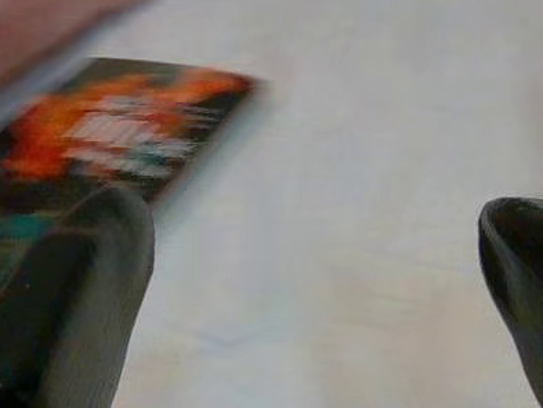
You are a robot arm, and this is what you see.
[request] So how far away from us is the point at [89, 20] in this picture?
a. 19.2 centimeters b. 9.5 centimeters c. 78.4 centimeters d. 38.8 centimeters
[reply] d
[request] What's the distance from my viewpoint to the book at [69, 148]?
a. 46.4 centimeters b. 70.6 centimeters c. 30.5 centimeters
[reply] c
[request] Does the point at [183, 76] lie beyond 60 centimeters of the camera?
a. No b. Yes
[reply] a
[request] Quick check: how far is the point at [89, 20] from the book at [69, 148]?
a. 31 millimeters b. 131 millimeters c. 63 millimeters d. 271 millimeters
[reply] b
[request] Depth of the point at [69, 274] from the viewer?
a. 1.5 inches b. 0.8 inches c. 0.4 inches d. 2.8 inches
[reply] d
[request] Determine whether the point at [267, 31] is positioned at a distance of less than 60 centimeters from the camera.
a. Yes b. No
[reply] a
